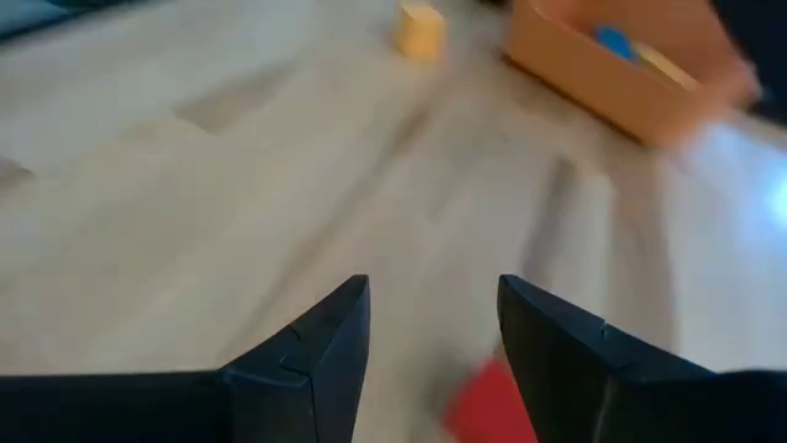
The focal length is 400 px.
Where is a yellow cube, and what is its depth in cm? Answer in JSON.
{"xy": [422, 25], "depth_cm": 31.1}
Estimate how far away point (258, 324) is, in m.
0.160
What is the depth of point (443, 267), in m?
0.199
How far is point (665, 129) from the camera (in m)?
0.302
